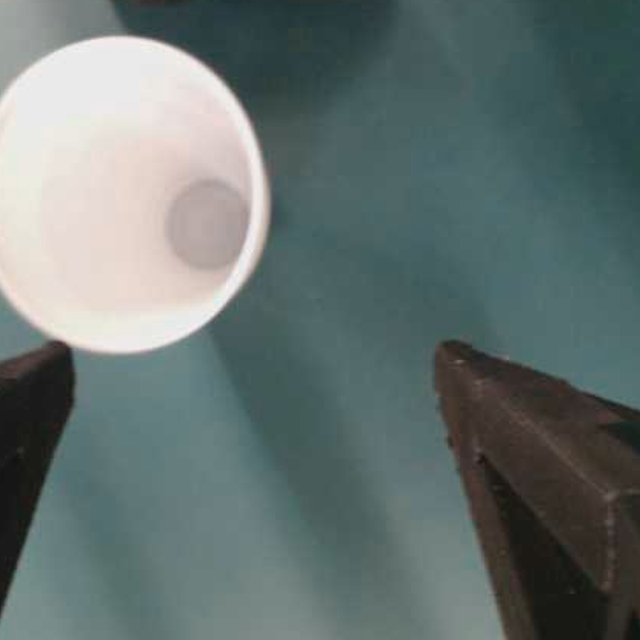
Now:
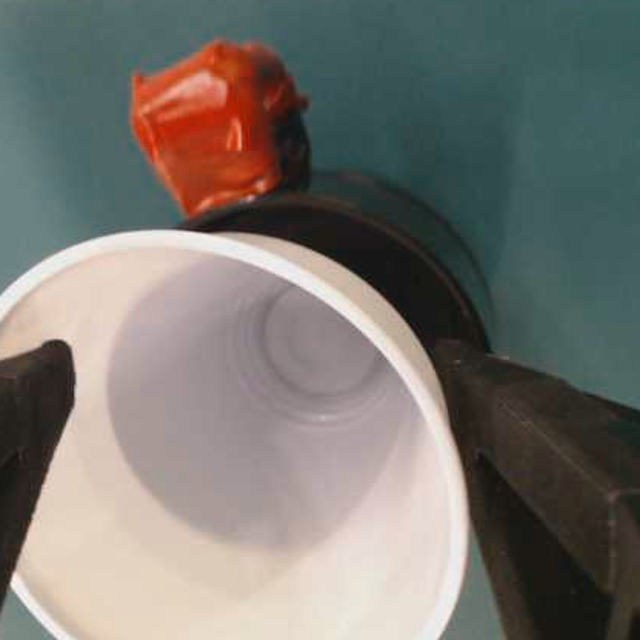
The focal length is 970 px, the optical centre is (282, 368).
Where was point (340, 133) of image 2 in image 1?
out of view
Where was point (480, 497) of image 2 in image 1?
on the gripper
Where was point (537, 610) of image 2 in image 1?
on the gripper
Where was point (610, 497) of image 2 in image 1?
on the gripper
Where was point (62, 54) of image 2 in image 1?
out of view
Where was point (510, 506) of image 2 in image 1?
on the gripper
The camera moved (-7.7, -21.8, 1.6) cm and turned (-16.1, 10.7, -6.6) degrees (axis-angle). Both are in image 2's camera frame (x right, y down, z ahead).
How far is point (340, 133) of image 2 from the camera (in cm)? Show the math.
Same point in image 1: out of view, so can't triangulate
Estimated depth ≈ 22.4 cm
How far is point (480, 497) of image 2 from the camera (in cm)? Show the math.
Same point in image 1: it moves with the camera, so can't triangulate
Estimated depth ≈ 11.2 cm
